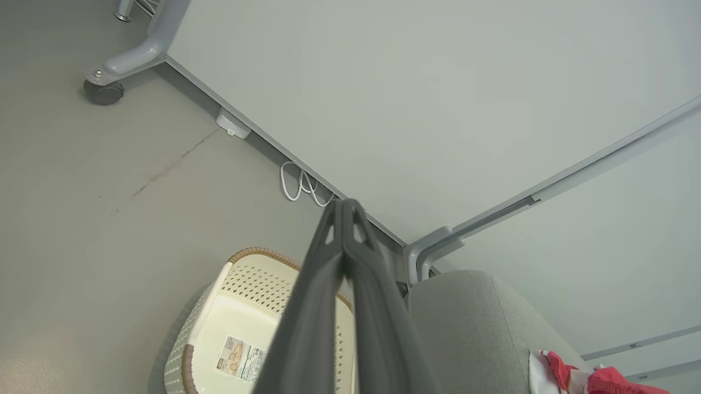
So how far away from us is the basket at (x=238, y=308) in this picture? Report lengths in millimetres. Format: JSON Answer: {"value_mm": 519}
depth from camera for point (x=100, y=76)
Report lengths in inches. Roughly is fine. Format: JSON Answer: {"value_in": 20}
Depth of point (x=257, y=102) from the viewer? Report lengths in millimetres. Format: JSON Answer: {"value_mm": 696}
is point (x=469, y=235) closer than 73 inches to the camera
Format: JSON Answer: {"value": true}
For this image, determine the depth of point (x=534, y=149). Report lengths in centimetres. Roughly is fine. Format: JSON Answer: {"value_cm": 71}
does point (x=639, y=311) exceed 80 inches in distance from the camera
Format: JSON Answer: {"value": false}
